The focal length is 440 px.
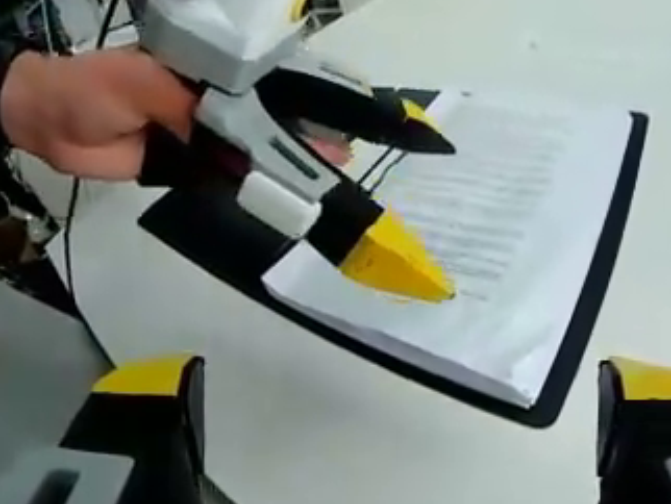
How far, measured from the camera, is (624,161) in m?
0.304

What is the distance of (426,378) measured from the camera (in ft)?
0.835

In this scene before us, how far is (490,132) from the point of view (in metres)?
0.380

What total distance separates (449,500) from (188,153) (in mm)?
216

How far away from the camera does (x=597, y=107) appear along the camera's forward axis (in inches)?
14.32

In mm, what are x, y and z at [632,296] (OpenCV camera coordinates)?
(183, 36, 231)

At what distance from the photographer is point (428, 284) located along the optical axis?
0.595 feet

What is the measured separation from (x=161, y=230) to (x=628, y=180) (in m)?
0.466

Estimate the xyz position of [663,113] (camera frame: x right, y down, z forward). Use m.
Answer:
(0.318, -0.124, 0.326)

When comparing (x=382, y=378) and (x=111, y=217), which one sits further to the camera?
(x=111, y=217)

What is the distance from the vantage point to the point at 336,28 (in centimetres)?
80.3

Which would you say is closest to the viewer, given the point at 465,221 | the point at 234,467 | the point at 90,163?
the point at 90,163

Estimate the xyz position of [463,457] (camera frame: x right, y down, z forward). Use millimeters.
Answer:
(64, 113, 213)

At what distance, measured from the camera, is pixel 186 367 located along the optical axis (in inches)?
5.67

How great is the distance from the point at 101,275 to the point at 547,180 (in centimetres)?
46.1

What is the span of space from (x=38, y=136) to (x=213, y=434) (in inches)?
8.25

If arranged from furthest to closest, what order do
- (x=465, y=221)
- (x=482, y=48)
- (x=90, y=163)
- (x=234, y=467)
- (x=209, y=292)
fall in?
(x=482, y=48), (x=209, y=292), (x=465, y=221), (x=234, y=467), (x=90, y=163)

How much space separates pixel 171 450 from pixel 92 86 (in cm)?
15.8

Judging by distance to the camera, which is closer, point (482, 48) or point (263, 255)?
point (263, 255)

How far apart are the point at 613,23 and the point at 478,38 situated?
21.2cm

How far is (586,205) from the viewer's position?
28.4 centimetres

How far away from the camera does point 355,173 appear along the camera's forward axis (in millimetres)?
413

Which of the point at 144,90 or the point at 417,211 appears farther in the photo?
the point at 417,211
